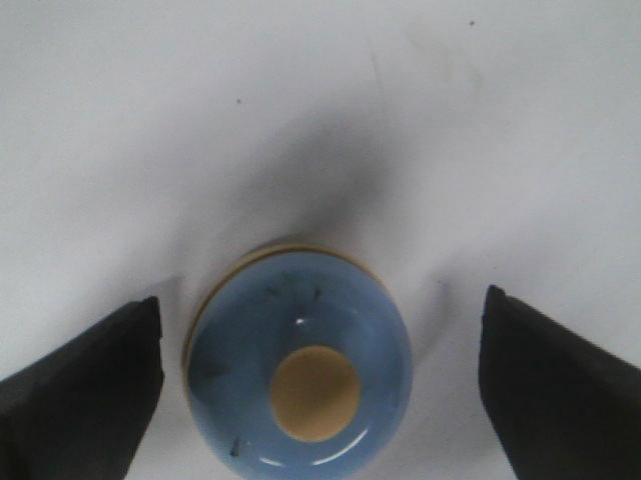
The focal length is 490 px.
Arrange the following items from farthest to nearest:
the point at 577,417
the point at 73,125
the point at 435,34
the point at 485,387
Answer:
the point at 435,34
the point at 73,125
the point at 485,387
the point at 577,417

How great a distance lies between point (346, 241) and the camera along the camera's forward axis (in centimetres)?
15.4

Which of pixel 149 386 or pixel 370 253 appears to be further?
pixel 370 253

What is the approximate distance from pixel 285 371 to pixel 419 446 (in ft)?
0.23

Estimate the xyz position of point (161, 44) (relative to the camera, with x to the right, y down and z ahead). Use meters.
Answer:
(-0.048, -0.052, 0.148)

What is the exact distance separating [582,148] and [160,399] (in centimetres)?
15.8

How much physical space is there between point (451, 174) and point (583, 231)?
0.165ft

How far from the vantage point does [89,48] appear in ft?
0.47

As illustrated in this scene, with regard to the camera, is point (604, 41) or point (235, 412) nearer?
point (235, 412)

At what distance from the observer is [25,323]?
0.14 meters

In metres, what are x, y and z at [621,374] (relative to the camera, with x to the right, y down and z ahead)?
(0.044, 0.023, 0.073)

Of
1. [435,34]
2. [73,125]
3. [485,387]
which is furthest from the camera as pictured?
[435,34]

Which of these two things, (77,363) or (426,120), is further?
(426,120)

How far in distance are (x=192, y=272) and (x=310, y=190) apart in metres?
0.04

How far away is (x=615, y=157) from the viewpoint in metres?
0.17

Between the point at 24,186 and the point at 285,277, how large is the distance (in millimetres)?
80

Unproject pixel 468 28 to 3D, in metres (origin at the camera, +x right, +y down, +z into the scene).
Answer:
(0.049, -0.063, 0.165)

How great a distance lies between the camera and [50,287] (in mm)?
139

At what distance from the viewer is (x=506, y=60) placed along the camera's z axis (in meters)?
0.17

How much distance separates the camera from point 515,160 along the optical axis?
0.17 meters

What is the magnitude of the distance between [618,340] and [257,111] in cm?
14.2

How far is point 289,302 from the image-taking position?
0.12m

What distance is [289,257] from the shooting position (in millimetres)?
131
